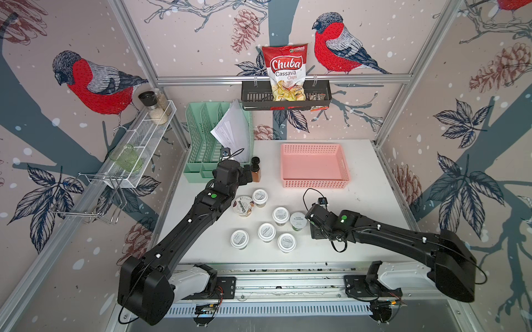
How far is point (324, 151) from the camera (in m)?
1.162
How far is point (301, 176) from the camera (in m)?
1.062
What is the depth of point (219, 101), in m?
1.075
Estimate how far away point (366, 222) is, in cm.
56.4
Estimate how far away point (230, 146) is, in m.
0.988
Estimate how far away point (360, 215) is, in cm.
57.7
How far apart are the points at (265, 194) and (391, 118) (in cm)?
81.8
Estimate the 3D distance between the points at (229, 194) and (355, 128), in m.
0.936
